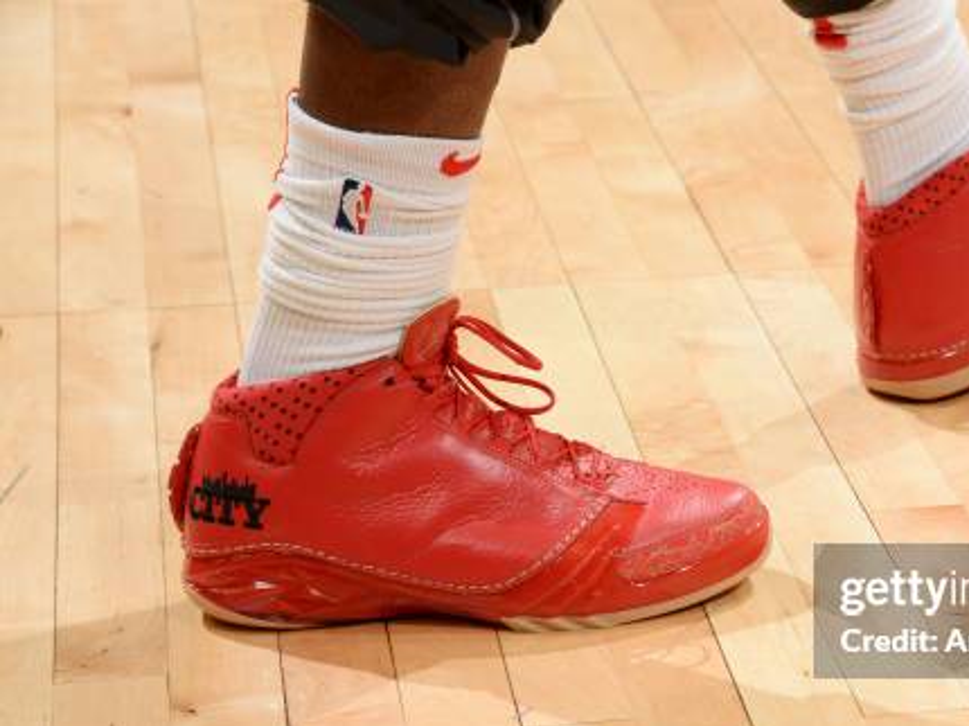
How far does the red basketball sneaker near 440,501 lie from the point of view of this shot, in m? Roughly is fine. 1.8
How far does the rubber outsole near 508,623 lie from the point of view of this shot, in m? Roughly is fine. 1.9
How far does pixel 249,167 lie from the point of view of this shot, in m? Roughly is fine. 2.4
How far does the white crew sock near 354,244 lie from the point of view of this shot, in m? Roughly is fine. 1.8
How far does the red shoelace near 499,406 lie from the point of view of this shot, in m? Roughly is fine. 2.0
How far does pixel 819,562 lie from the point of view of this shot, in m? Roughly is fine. 1.9
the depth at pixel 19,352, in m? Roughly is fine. 2.1
